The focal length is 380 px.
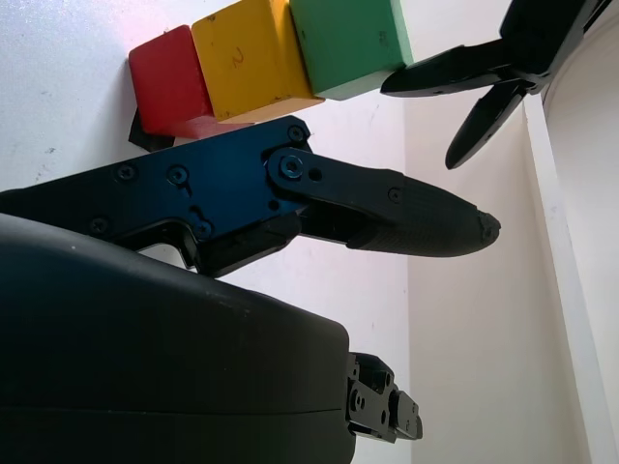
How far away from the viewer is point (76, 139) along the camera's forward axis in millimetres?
184

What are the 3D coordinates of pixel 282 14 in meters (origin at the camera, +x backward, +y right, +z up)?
(-0.177, -0.016, 0.102)

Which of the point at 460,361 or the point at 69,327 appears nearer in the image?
the point at 69,327

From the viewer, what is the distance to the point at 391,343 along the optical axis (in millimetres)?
569

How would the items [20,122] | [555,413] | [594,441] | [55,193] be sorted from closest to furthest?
[55,193] → [20,122] → [594,441] → [555,413]

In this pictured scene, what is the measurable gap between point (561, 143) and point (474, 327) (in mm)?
509

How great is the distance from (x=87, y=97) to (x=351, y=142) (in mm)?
376

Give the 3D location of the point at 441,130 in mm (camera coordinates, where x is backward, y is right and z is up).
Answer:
(-872, 285, 237)

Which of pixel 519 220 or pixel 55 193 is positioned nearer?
pixel 55 193

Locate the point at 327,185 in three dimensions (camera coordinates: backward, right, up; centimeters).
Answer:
(-9.1, 0.2, 1.1)

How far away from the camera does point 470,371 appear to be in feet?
2.120

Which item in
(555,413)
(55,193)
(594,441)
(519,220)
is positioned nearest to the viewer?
(55,193)

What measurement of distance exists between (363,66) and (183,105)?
97 millimetres

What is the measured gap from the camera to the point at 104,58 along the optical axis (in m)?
0.202

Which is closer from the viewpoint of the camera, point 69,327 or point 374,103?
point 69,327

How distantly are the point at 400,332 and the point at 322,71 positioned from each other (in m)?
0.510

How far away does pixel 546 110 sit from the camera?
93.2cm

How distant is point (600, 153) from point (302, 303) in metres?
0.810

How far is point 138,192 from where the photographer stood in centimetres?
7.9

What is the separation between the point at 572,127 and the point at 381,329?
2.367 ft

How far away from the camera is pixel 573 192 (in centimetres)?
79.5

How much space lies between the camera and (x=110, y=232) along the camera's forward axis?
7.6 centimetres

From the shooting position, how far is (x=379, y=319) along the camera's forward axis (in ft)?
1.766
